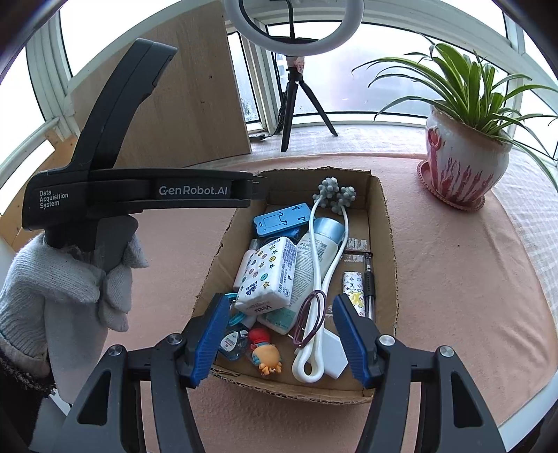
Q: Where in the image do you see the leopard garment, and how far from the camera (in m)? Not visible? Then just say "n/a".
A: n/a
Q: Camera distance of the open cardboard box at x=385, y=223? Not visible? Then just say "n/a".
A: 0.209 meters
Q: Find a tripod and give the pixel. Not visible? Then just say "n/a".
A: x=288, y=107
